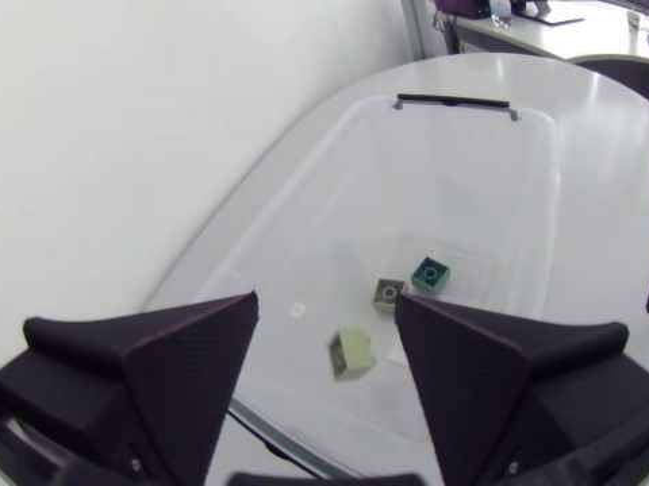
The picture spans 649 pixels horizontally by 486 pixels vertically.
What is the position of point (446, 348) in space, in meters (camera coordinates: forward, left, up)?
(0.071, -0.031, -0.028)

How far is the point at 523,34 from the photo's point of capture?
68.3 cm

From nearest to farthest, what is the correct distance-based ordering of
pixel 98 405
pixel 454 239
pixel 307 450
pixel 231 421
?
pixel 98 405, pixel 307 450, pixel 231 421, pixel 454 239

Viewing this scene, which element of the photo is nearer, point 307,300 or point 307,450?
point 307,450

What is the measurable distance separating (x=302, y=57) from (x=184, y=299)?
59.6 centimetres

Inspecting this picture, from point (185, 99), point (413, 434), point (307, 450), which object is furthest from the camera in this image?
point (185, 99)

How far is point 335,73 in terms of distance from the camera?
2.479 ft

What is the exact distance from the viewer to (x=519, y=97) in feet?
1.574

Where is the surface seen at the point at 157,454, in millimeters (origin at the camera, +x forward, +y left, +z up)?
(44, 33, -43)

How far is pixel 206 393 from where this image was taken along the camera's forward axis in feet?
0.214

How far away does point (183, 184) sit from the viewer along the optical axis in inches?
19.08

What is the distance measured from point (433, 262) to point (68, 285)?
0.501 meters

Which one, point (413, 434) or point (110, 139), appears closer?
point (413, 434)

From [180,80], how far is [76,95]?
0.186 m

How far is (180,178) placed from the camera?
0.477 meters

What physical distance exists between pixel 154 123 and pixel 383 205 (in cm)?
37.5

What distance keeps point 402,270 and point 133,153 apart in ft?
1.387

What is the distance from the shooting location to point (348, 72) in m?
0.804

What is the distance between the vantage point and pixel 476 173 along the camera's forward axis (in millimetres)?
273

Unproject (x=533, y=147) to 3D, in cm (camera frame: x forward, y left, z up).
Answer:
(20.4, -17.5, 7.6)

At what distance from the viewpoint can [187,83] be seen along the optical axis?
0.432m

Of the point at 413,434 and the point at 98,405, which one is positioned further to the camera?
the point at 413,434

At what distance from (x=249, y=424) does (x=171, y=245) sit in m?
0.430
